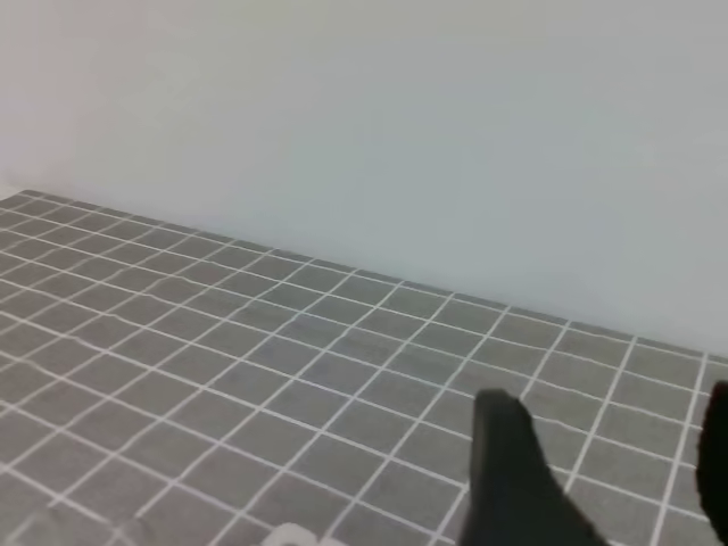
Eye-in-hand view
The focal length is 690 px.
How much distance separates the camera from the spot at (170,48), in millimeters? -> Approx. 631 mm.
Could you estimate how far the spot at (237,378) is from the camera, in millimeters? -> Approx. 472 mm.
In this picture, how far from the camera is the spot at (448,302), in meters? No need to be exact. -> Approx. 0.57 m.
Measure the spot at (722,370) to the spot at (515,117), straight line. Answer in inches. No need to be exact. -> Approx. 9 in.
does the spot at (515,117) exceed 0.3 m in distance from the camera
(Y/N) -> Y.
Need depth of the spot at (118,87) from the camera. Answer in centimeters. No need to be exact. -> Approx. 69 cm.
